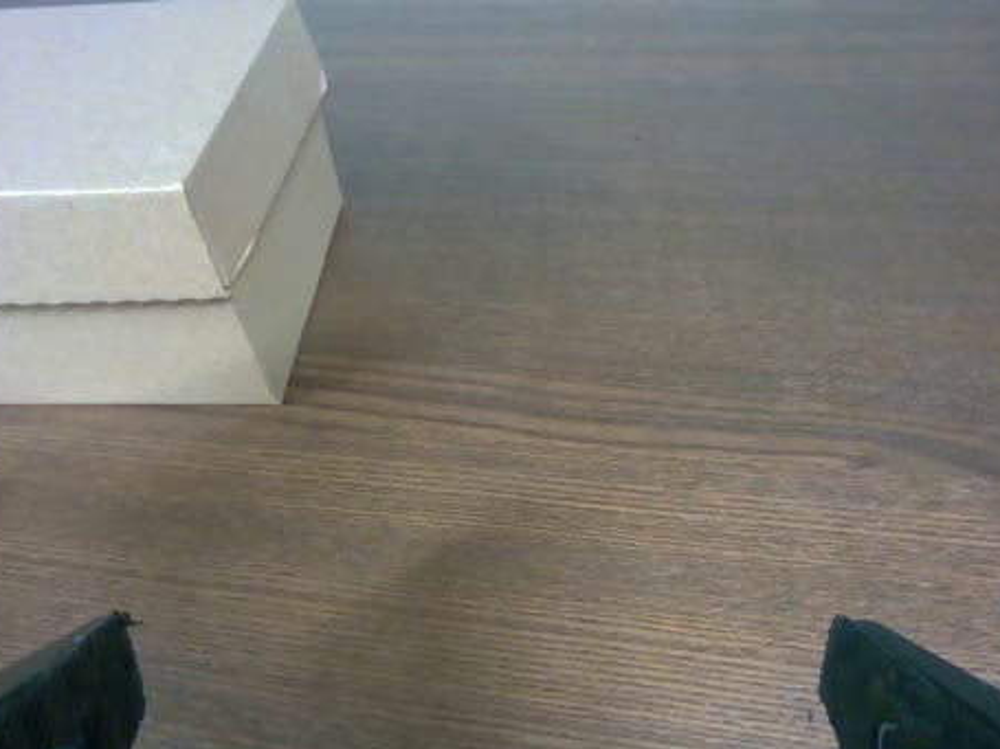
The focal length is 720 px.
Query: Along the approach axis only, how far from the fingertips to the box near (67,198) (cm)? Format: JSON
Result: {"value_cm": 13.8}
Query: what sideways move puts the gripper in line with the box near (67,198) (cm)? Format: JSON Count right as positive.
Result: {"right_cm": -12.3}
